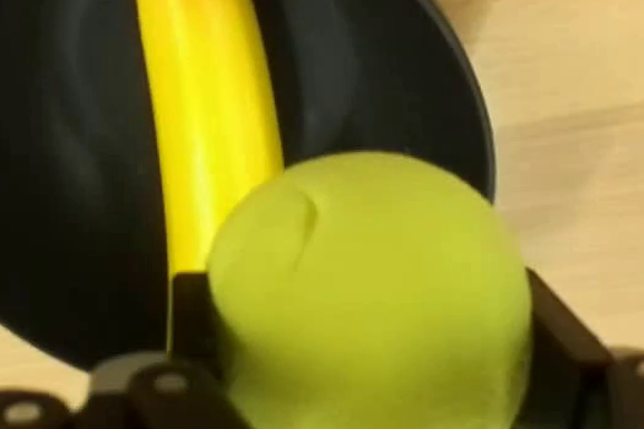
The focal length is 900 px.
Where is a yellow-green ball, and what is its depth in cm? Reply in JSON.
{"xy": [374, 401], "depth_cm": 13.8}
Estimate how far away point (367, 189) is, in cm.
14.7
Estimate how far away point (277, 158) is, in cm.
25.3
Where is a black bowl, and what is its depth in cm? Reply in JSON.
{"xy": [16, 144], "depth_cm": 28.9}
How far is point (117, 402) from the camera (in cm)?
12.2
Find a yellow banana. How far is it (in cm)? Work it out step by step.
Position in the image: (207, 93)
Opposite edges: (149, 82), (268, 68)
Size in the image = √((268 - 149)² + (82 - 68)²) = 120 px
Actual size ≈ 3.3 cm
Distance = focal length × actual size / size in the image = 900 × 3.3 / 120 = 24.8 cm
